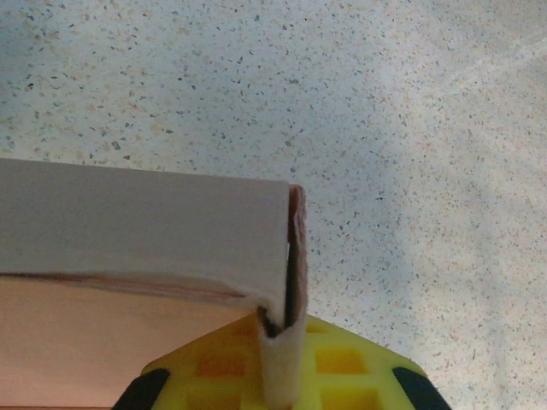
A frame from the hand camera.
lens-to-surface at (x=26, y=49) distance	157 mm
the surface at (x=455, y=207) depth estimate	282 mm
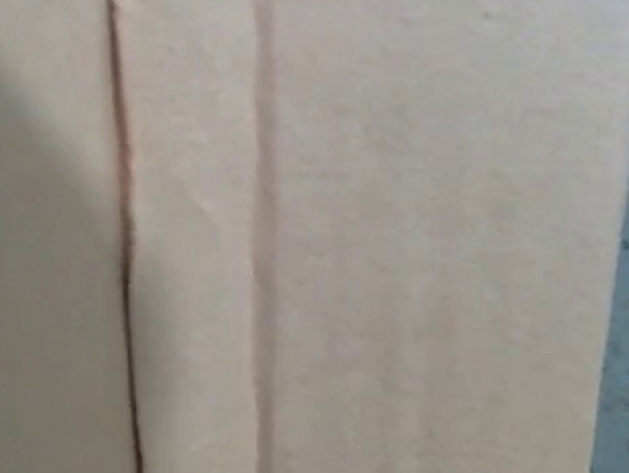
lens-to-surface at (x=605, y=401) distance	183 mm
the surface at (x=311, y=179) depth estimate	52 mm
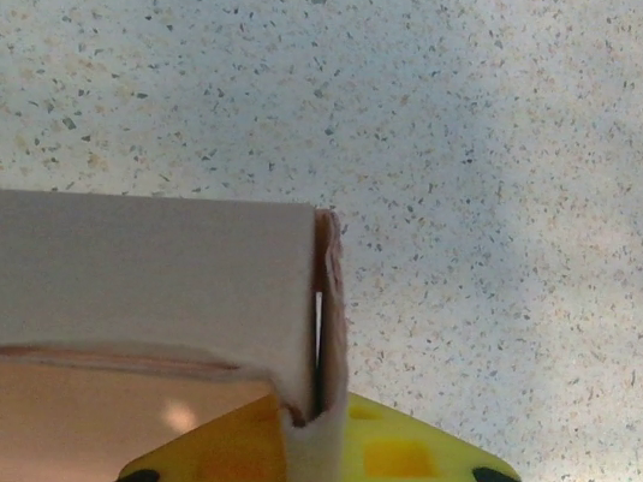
lens-to-surface at (x=513, y=21) distance	257 mm
the surface at (x=114, y=96) depth estimate	175 mm
